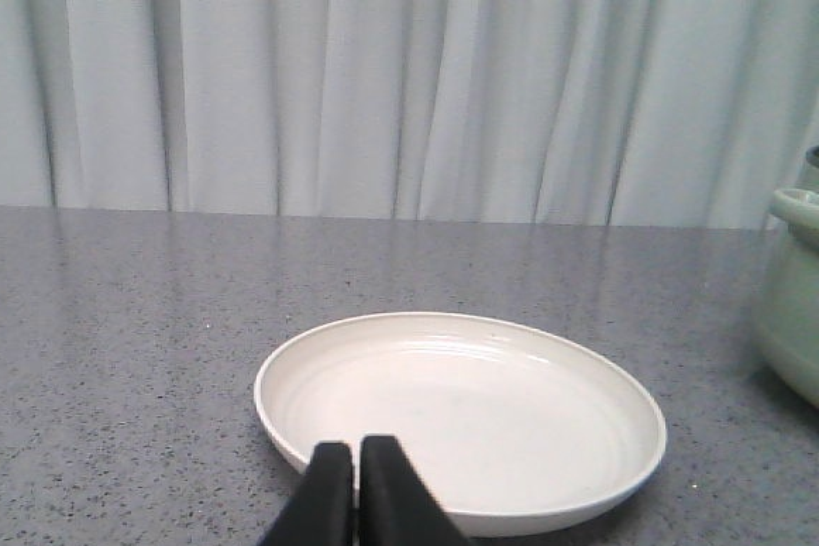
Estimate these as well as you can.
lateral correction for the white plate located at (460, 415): right
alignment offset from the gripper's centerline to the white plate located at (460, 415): right 6.0 cm and down 11.6 cm
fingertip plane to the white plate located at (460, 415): 22.0 cm
